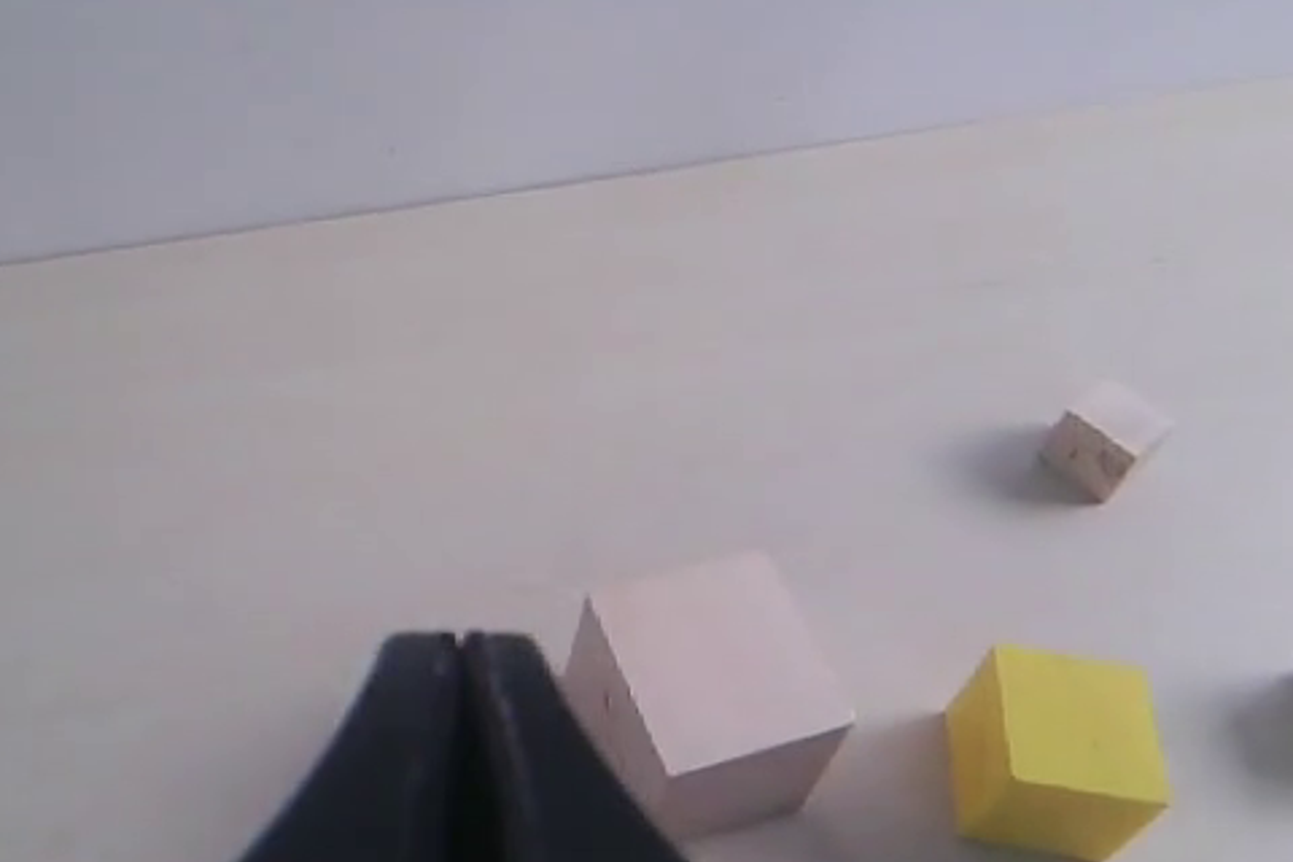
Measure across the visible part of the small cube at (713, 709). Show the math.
True span ≈ 10.9 cm
Edges: (643, 581), (770, 815)
Span in pixels = √((770 - 643)² + (815 - 581)²) = 266 px
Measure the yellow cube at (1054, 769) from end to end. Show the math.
True span ≈ 7.8 cm
Edges: (1041, 850), (1074, 659)
Span in pixels = √((1074 - 1041)² + (850 - 659)²) = 194 px
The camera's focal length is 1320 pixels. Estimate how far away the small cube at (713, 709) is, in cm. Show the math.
Depth = focal length · true span / span in pixels = 1320 · 10.9 / 266 = 54.1 cm
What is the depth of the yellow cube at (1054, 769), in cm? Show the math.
Depth = focal length · true span / span in pixels = 1320 · 7.8 / 194 = 53.1 cm
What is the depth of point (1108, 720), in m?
0.526
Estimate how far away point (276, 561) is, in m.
0.618
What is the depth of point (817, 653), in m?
0.516
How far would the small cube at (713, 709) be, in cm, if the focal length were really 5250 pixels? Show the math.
Depth = focal length · true span / span in pixels = 5250 · 10.9 / 266 = 215.1 cm
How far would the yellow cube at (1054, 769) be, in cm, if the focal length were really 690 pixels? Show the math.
Depth = focal length · true span / span in pixels = 690 · 7.8 / 194 = 27.7 cm
